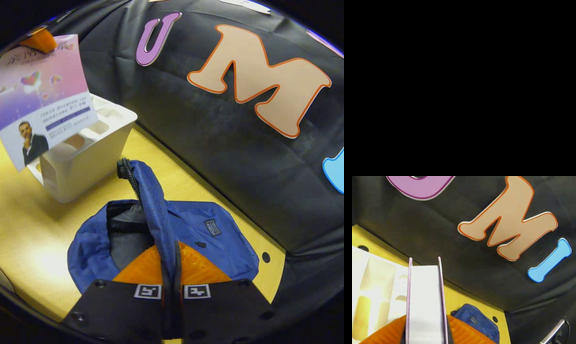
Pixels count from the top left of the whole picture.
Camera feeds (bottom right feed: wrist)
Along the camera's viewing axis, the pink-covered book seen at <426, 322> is 4.2 in out.
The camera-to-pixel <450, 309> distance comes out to 24.7 in.
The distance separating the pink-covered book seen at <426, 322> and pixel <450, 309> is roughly 21.9 in.
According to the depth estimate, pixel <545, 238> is 21.5 in from the camera.
